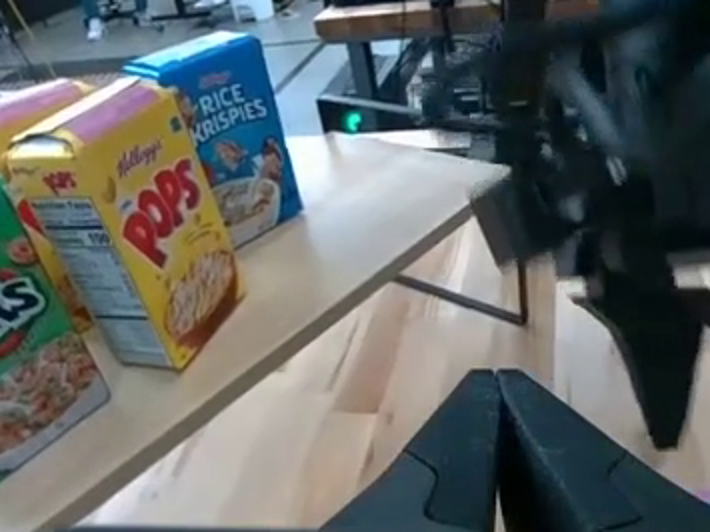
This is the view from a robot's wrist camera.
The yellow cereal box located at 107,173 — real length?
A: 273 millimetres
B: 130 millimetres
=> B
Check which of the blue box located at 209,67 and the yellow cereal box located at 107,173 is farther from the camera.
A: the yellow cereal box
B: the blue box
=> B
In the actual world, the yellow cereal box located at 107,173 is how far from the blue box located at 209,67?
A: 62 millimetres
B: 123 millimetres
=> B
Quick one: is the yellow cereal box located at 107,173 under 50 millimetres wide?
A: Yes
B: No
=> B
